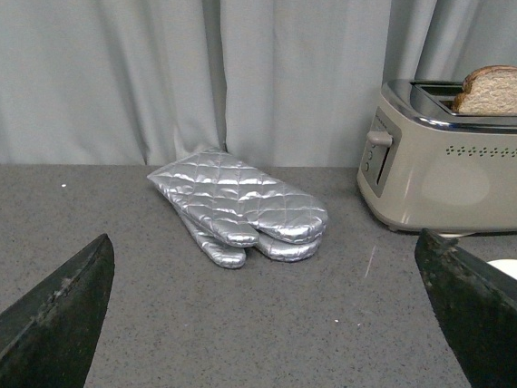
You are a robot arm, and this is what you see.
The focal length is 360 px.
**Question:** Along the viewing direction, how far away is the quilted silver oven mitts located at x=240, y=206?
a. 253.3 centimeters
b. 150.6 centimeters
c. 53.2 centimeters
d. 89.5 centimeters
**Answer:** c

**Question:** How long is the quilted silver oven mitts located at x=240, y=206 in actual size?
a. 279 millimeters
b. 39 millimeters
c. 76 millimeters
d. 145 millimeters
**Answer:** a

